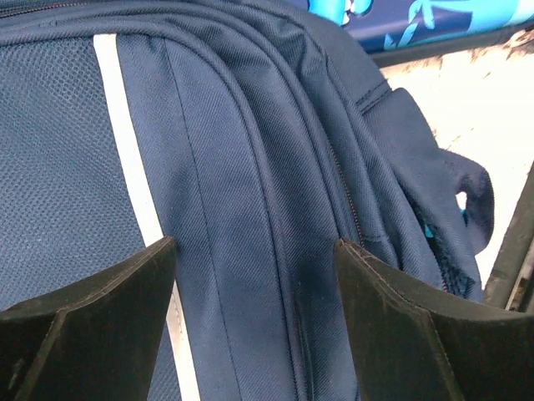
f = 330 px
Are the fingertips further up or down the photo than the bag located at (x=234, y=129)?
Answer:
Down.
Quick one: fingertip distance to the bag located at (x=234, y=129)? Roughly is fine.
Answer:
5 centimeters.
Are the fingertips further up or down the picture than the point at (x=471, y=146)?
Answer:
Down.
